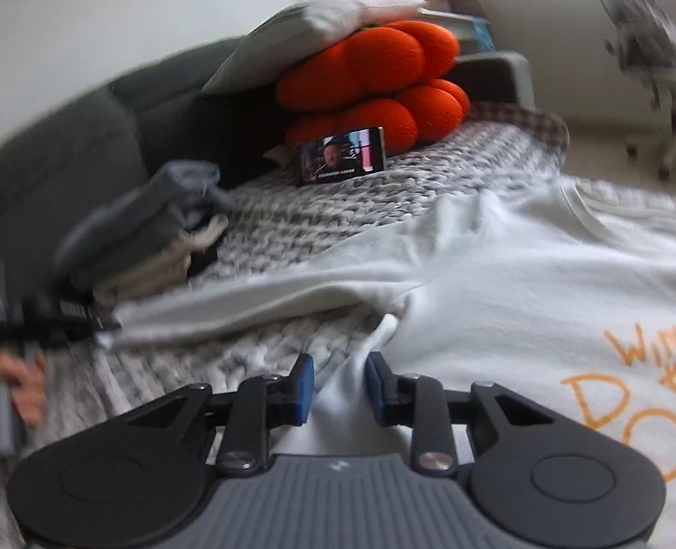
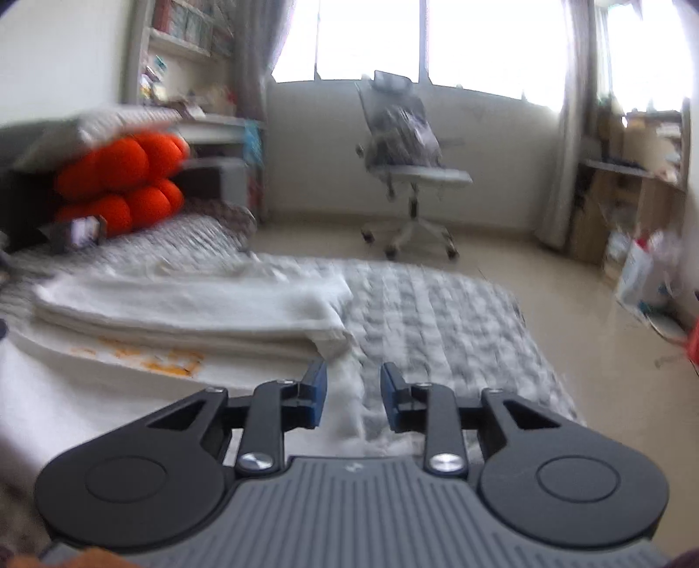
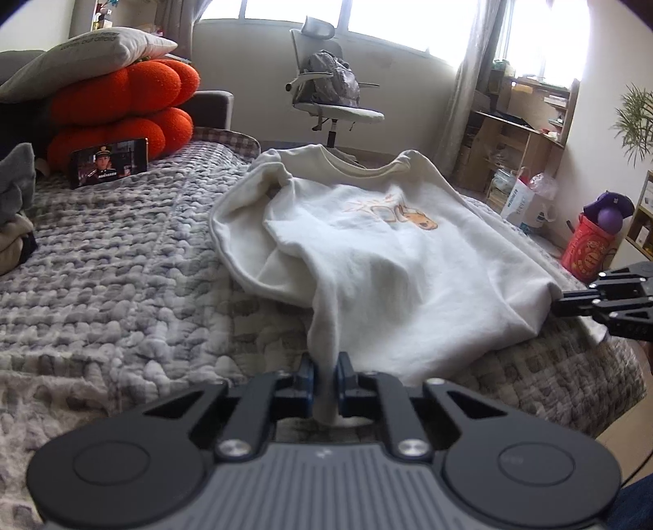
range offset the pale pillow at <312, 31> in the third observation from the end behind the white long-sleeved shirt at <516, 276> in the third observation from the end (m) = 0.239
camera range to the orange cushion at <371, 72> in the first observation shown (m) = 0.465
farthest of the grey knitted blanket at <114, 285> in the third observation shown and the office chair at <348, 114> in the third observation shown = office chair
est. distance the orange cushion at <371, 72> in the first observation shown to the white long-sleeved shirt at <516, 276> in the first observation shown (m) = 0.434
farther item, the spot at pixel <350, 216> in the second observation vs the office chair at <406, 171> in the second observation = spot at pixel <350, 216> in the second observation
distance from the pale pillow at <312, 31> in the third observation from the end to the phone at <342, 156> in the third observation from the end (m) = 0.210
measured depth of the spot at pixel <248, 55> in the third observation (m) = 1.711
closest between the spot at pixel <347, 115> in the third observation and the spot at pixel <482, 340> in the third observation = spot at pixel <482, 340> in the third observation
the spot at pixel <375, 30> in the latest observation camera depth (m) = 1.777
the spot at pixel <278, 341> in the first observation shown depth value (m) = 0.210
